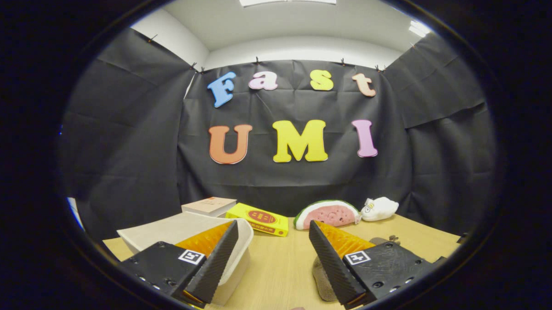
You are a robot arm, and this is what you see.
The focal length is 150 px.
Pixel (271, 160) has a depth from the camera of 0.945 meters.
The actual distance between pixel (390, 93) and pixel (389, 182) is close to 0.871 meters.
From the lens, pixel (389, 182) is about 0.811 meters away.
